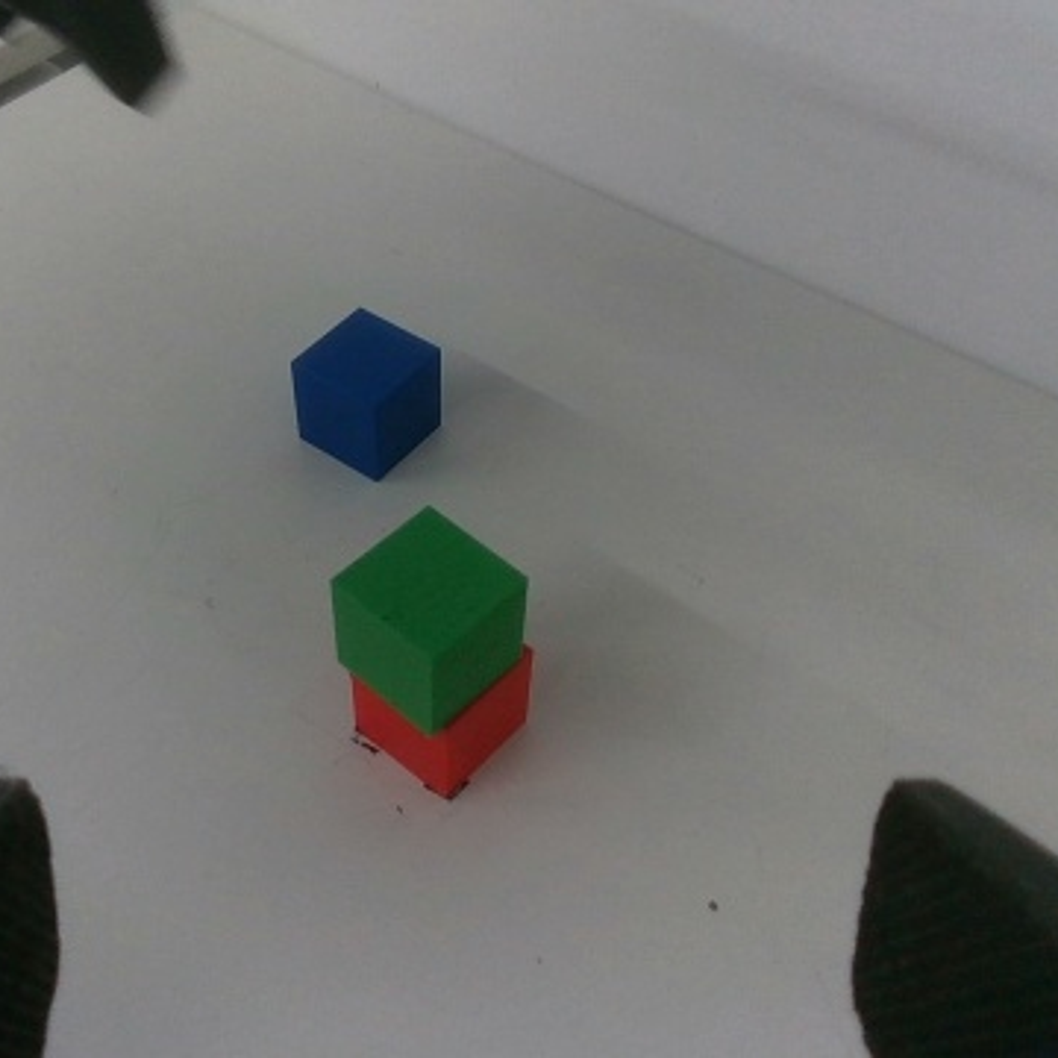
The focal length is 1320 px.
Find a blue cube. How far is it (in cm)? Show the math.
Location: (368, 383)
Edge pixels: (302, 354), (434, 430)
Size in the image = √((434 − 302)² + (430 − 354)²) = 152 px
Physical size ≈ 7.3 cm
Depth = focal length × physical size ÷ size in the image = 1320 × 7.3 ÷ 152 = 63.4 cm
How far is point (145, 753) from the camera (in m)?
0.519
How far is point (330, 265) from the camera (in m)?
0.725
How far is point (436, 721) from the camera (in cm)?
45.4
